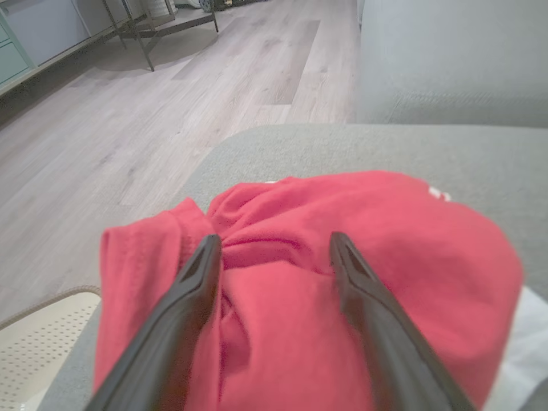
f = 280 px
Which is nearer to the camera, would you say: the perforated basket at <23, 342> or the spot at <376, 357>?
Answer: The spot at <376, 357>
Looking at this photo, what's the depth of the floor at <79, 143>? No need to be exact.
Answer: 118 cm
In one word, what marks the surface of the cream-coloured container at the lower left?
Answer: Holes
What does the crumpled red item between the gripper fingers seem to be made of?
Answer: Soft fabric
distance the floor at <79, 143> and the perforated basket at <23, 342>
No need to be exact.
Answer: 95 cm
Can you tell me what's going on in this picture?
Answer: Two dark gripper fingers are positioned over a crumpled red cloth lying on a grey upholstered seat, with a plank floor and some furniture in the background.
